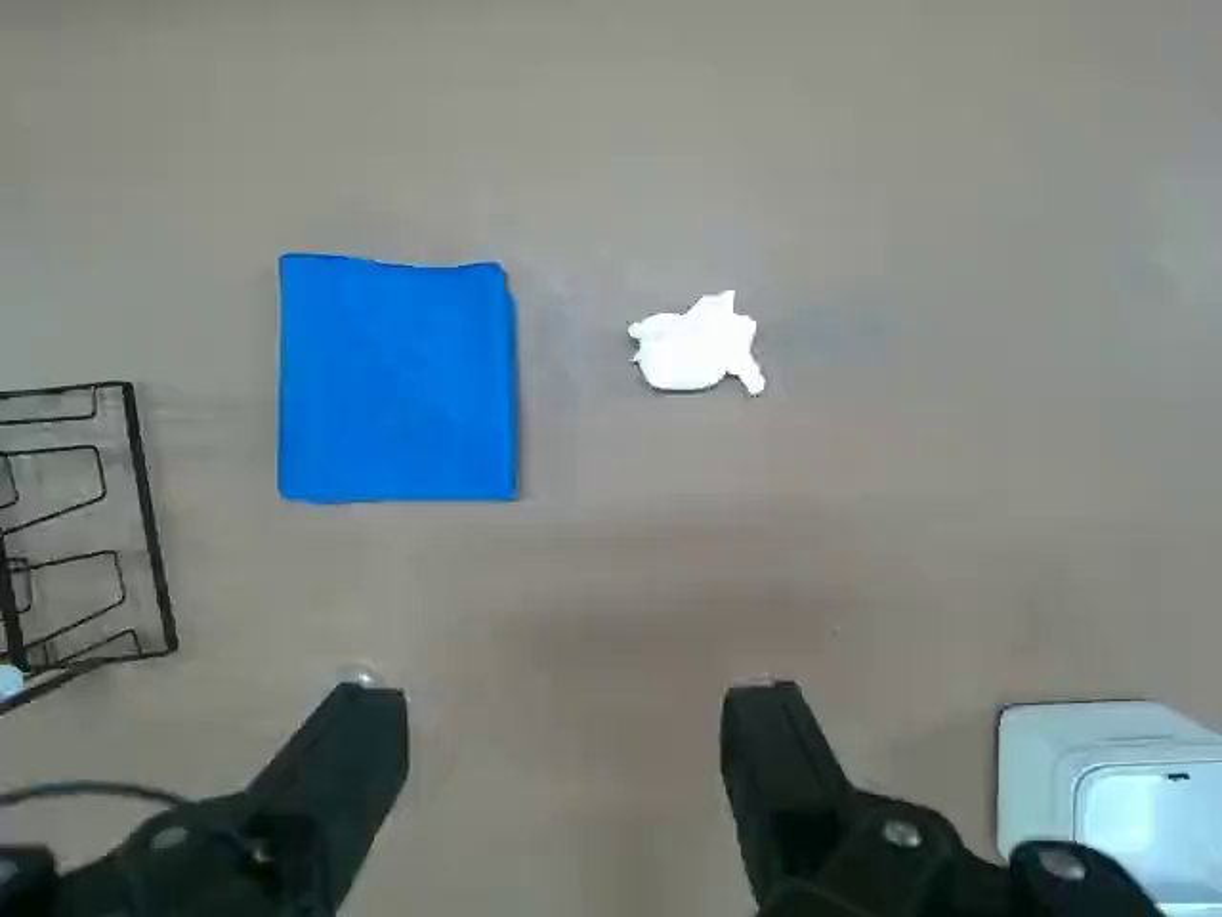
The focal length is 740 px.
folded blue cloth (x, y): (400, 379)
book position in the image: Book not visible
